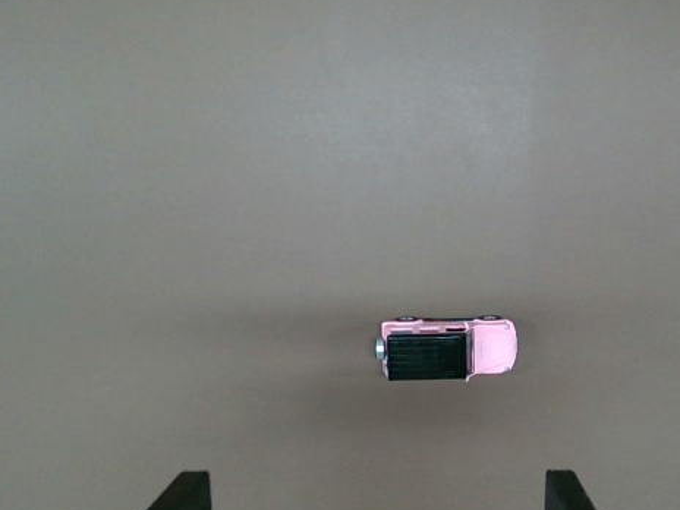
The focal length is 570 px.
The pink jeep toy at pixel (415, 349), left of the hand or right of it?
Right

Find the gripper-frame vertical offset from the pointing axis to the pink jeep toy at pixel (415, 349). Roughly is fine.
Down by 4 centimetres

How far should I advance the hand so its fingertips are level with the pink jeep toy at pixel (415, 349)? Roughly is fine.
~33 centimetres

